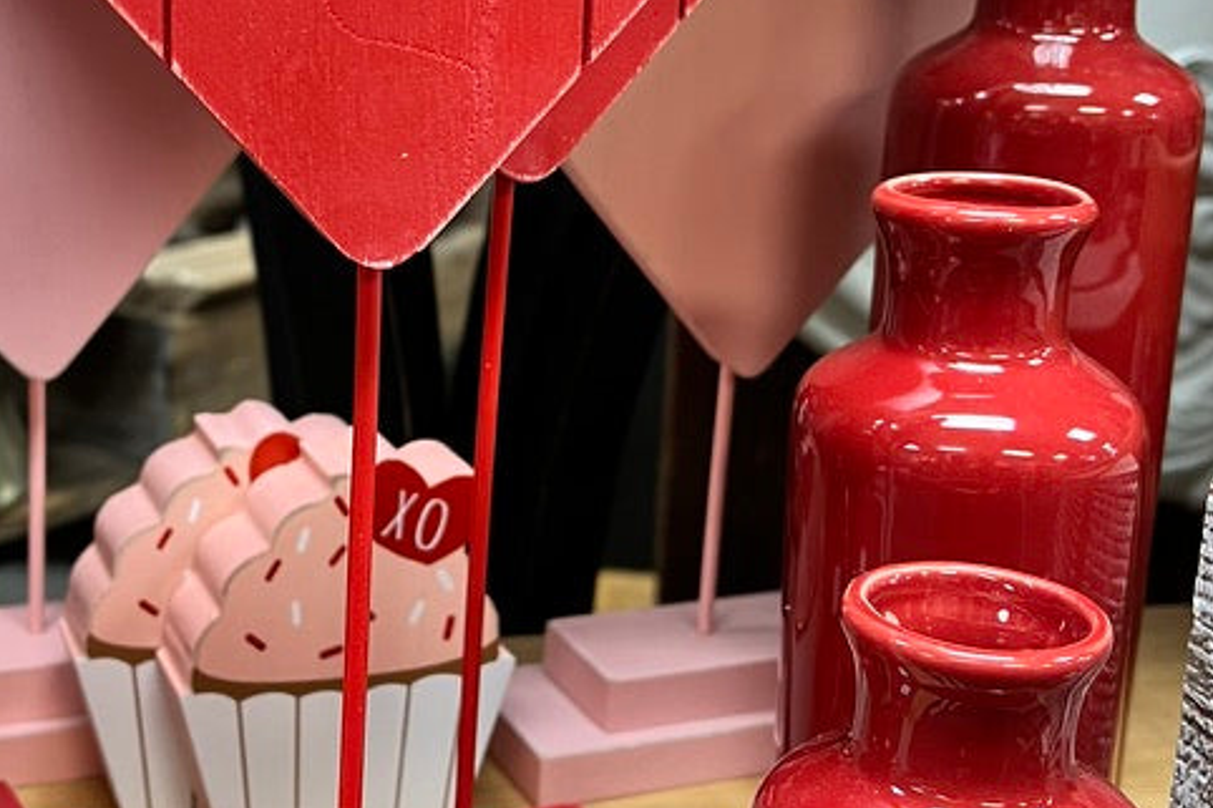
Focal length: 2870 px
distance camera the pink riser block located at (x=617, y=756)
68.7 cm
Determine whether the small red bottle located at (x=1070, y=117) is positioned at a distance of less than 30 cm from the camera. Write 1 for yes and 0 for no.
0
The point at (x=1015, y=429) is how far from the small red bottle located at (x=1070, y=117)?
8.8 cm
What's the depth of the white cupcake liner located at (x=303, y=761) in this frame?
64.6 cm
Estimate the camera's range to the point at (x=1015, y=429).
56.3 cm
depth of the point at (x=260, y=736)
64.0 cm
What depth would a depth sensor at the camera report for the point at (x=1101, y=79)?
62.2 cm
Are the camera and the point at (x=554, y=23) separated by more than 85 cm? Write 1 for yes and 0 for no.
0
